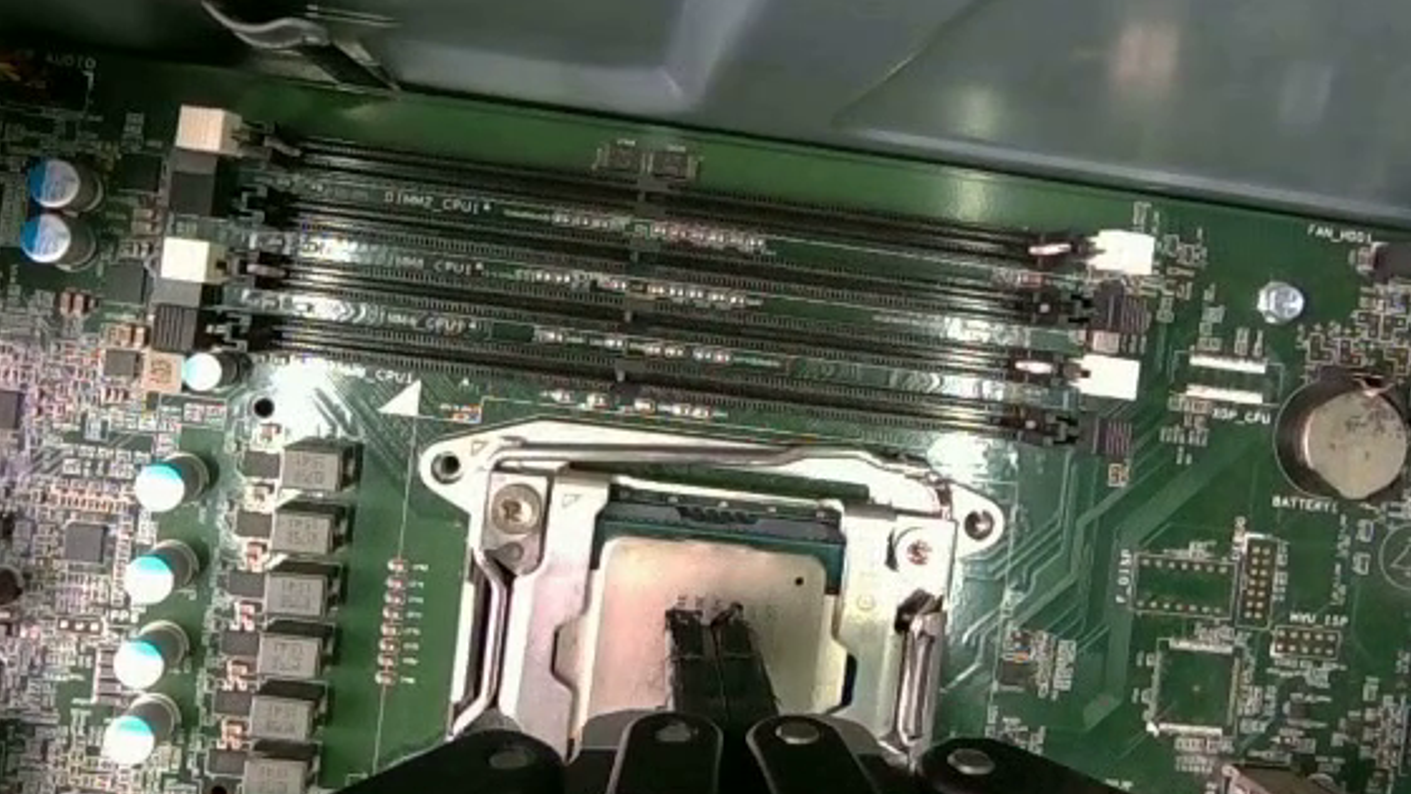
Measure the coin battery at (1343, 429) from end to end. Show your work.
Real span ≈ 2.2 cm
Edges: (1329, 495), (1355, 375)
Apparent span = √((1355 - 1329)² + (495 - 375)²) = 123 px
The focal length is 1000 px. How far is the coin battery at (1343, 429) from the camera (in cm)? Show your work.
Distance = focal length · real span / apparent span = 1000 · 2.2 / 123 = 17.9 cm
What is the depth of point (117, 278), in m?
0.170
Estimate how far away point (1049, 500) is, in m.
0.183
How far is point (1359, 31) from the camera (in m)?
0.100
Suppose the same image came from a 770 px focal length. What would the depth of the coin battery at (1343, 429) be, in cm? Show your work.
Distance = focal length · real span / apparent span = 770 · 2.2 / 123 = 13.8 cm
